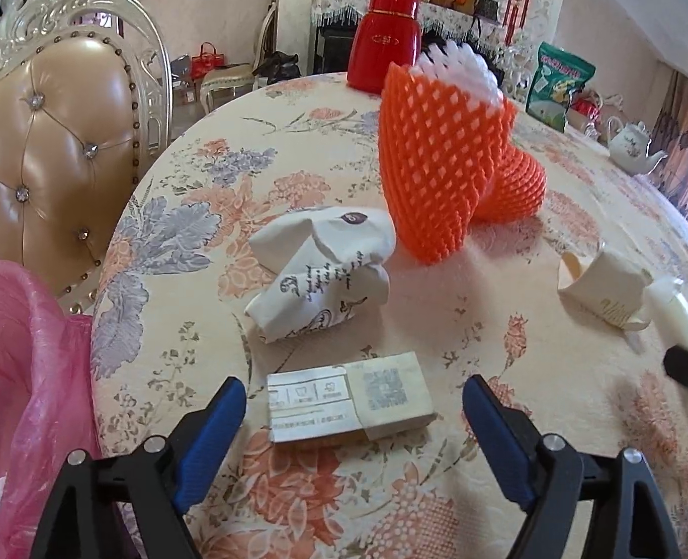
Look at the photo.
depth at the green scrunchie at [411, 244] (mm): No green scrunchie in this image.
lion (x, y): Lion not found.
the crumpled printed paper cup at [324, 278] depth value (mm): 131
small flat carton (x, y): [349, 403]
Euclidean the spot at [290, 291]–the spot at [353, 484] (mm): 86
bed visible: No.
